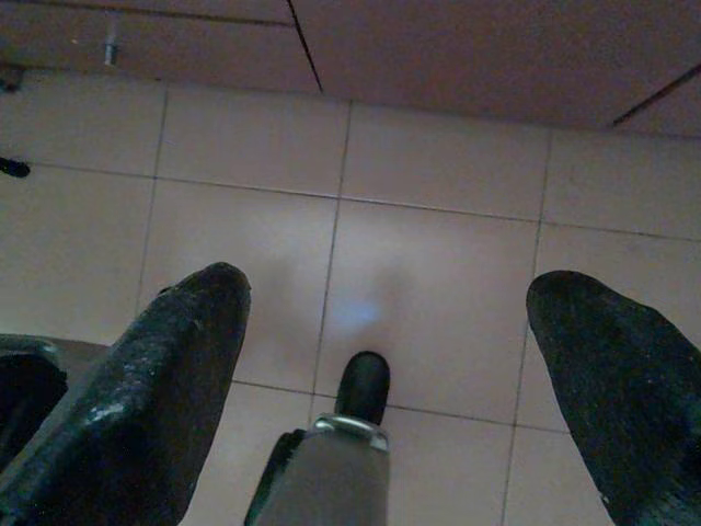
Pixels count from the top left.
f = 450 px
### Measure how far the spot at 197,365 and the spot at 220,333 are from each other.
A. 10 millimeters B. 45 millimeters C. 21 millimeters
A. 10 millimeters

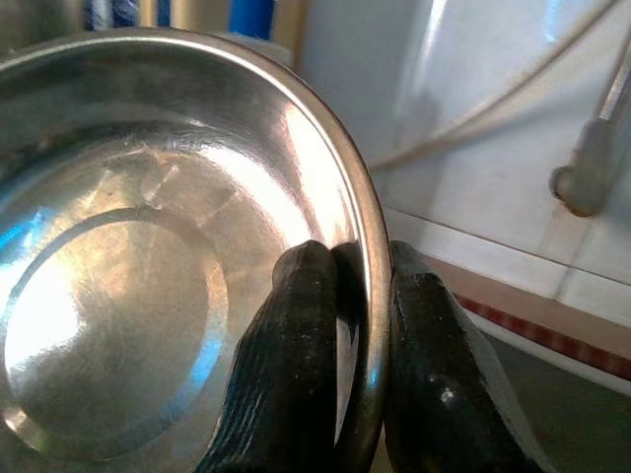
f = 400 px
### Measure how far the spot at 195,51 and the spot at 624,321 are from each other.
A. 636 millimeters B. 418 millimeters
B. 418 millimeters

